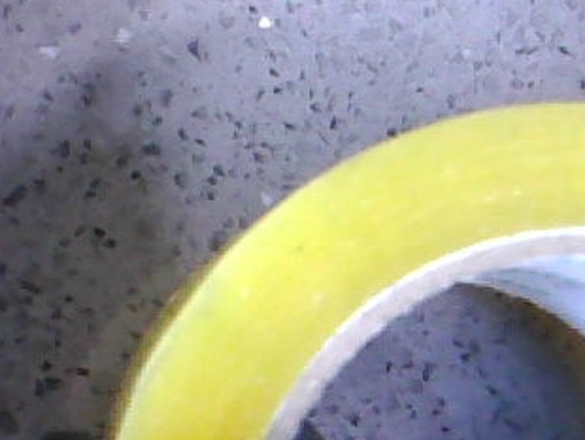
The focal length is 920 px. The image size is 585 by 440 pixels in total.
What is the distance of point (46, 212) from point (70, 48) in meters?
0.027

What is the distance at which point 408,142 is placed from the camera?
9.8 cm

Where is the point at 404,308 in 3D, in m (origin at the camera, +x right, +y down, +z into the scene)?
(0.011, 0.009, 0.096)

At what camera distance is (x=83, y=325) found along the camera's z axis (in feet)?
0.477

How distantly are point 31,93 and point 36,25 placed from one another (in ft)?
0.037

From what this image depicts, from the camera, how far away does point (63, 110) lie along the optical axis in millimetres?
148

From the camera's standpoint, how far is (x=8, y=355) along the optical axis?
14.2 centimetres

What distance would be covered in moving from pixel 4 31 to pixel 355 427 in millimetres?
86

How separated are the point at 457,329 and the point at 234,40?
0.200ft

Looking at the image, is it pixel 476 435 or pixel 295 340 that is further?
pixel 476 435

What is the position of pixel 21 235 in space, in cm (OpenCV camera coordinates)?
(-4.3, 0.2, 14.5)

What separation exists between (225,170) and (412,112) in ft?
0.110

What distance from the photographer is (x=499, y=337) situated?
0.520 feet

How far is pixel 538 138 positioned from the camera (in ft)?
0.331

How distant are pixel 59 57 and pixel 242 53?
0.031m

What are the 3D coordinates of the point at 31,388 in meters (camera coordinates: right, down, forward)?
(-0.041, 0.027, 0.142)

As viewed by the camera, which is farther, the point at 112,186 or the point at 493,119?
the point at 112,186

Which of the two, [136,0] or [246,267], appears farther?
[136,0]

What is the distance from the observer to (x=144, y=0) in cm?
15.4

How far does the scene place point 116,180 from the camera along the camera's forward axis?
0.149 meters

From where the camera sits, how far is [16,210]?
0.475 feet
